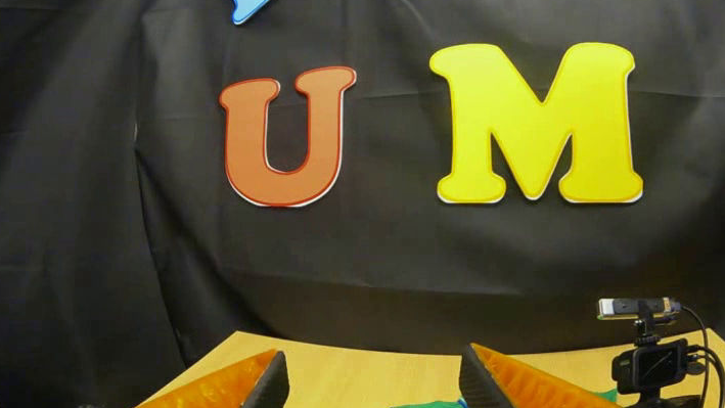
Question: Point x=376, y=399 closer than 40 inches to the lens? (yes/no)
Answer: yes

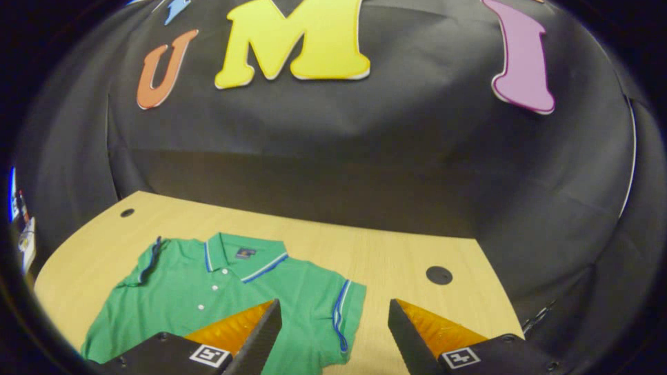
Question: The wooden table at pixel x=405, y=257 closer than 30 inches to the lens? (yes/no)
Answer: yes

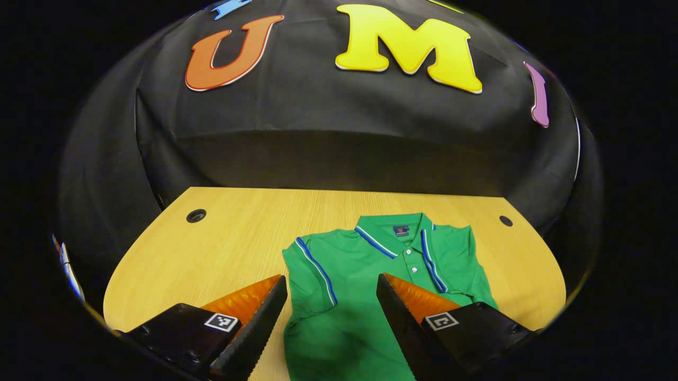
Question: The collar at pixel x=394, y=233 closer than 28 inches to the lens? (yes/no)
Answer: yes

